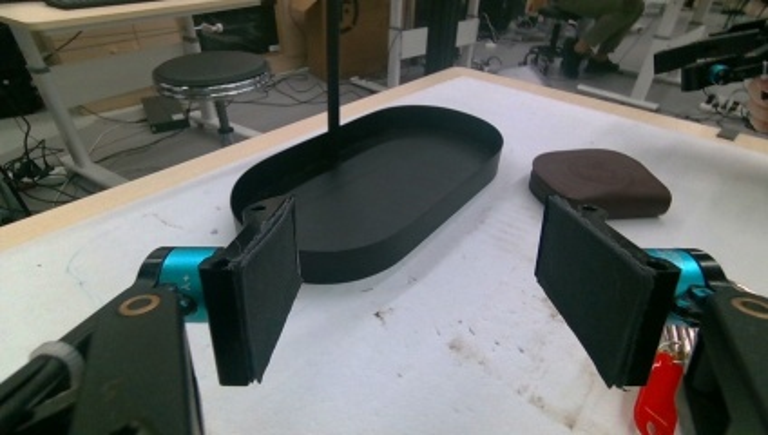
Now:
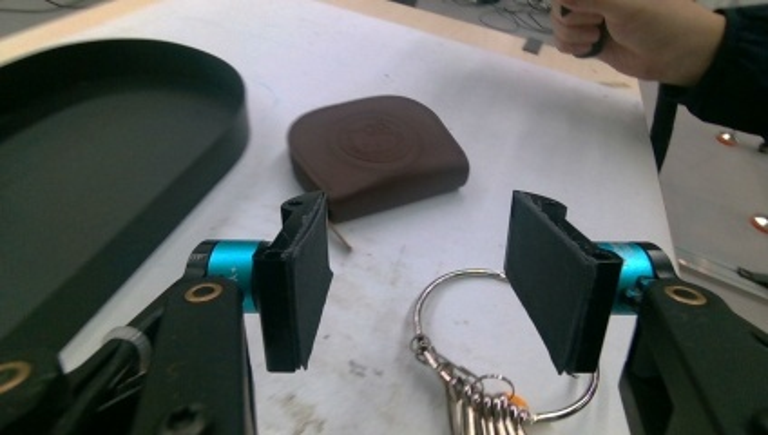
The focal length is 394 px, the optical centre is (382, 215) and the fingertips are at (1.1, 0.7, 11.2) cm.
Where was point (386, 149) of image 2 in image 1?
[605, 178]
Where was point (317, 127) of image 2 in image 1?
[554, 160]
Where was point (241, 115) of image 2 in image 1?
[498, 153]
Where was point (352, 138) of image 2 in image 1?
[579, 169]
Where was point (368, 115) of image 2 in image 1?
[590, 158]
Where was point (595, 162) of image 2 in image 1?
out of view
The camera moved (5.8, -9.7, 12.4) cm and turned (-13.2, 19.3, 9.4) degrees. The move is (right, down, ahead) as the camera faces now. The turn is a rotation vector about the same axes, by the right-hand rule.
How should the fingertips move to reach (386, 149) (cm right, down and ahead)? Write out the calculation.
In image 1: (605, 178)
Lens distortion: small
With the camera's turn undone = (605, 178) rotated by (13.2, -19.3, -9.4) degrees = (445, 68)
Disparity in y = 68 - 149 = -81 px
Pixels from centre = 68 - 215 = -147 px
Depth = (focal length * move down - pixels from centre * move ahead) / disparity = (394 * (-9.7) - (-147) * 12.4) / (-81) = (-3821.8 - (-1822.8)) / (-81) = -1999 / (-81) = 24.7 cm
Right of the camera = (x - centre x) * depth / focal length = (386 - 382) * 24.7 / 394 = 0.3 cm
Down from the camera = (y - centre y) * depth / focal length = (149 - 215) * 24.7 / 394 = -4.1 cm
From the fingertips = (right, down, depth) - fingertips = (0.3, -4.1, 24.7) - (1.1, 0.7, 11.2) = (-0.8, -4.8, 13.5) cm
If I closed now, would that point be between the fingertips? no
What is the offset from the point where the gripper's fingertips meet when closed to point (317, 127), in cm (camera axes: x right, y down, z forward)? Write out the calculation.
In image 1: (554, 160)
Lens distortion: small
With the camera's turn undone = (554, 160) rotated by (13.2, -19.3, -9.4) degrees = (399, 54)
Disparity in x = 399 - 317 = 82 px
Pixels from centre = 399 - 382 = 17 px
Depth = (focal length * move right - pixels from centre * move ahead) / disparity = (394 * 5.8 - 17 * 12.4) / 82 = (2285.2 - 210.8) / 82 = 2074.4 / 82 = 25.3 cm
Right of the camera = (x - centre x) * depth / focal length = (317 - 382) * 25.3 / 394 = -4.2 cm
Down from the camera = (y - centre y) * depth / focal length = (127 - 215) * 25.3 / 394 = -5.7 cm
From the fingertips = (right, down, depth) - fingertips = (-4.2, -5.7, 25.3) - (1.1, 0.7, 11.2) = (-5.3, -6.4, 14.1) cm
If I closed now, would that point be between the fingertips? no
